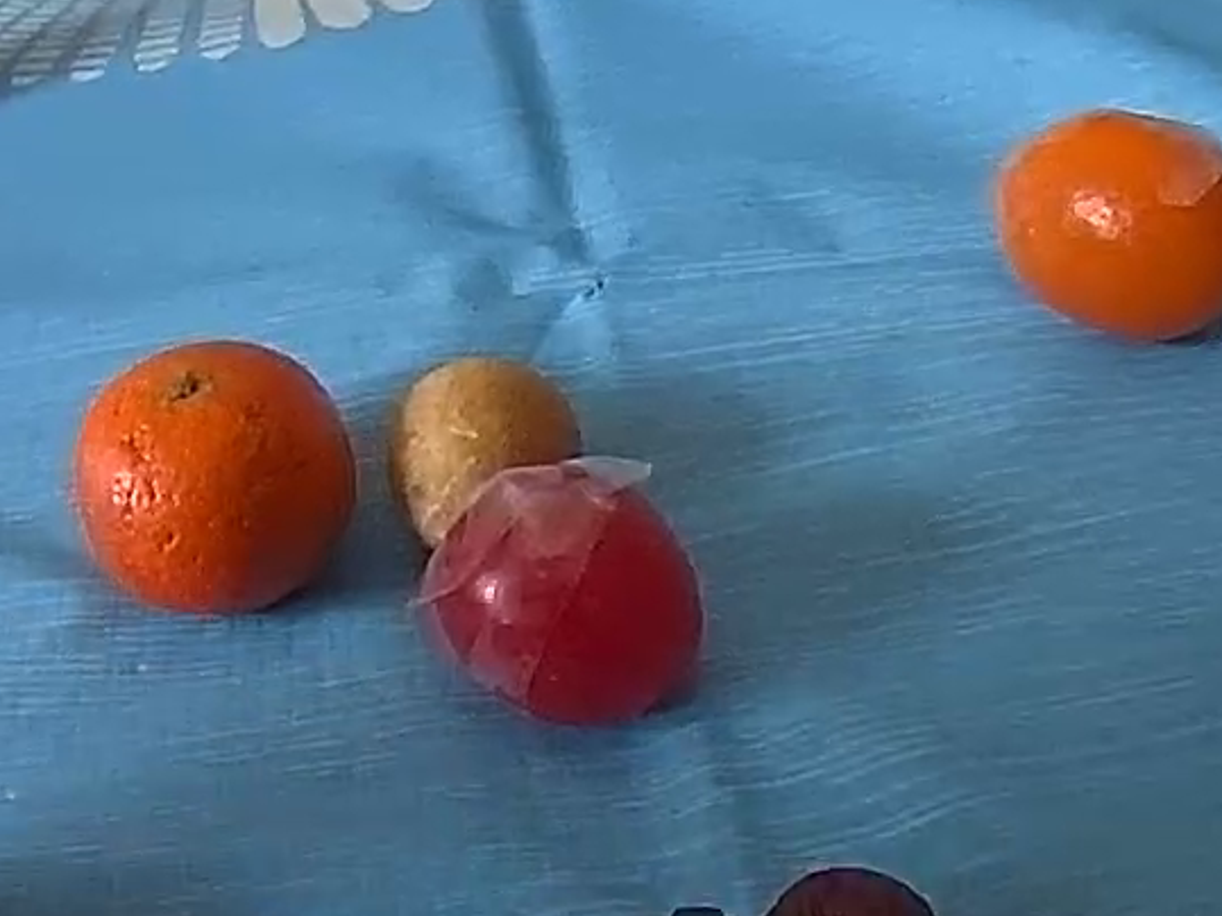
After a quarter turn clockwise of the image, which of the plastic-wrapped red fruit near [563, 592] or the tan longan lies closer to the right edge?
the tan longan
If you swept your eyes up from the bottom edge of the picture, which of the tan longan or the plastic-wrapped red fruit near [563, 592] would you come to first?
the plastic-wrapped red fruit
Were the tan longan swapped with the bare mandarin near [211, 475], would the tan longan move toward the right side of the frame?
no
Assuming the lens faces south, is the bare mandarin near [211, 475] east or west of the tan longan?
east
